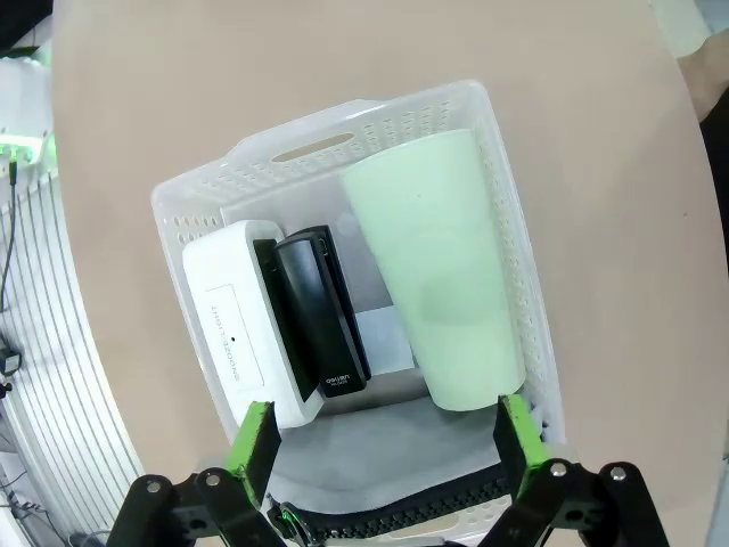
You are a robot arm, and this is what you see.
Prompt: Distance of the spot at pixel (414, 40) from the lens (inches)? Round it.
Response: 10in.

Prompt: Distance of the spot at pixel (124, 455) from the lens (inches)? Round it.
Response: 38in.

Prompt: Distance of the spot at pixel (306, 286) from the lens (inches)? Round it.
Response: 9in.

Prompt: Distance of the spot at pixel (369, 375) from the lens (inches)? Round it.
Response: 10in.

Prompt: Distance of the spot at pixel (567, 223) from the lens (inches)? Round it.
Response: 11in.

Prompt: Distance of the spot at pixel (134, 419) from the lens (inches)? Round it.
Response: 13in.

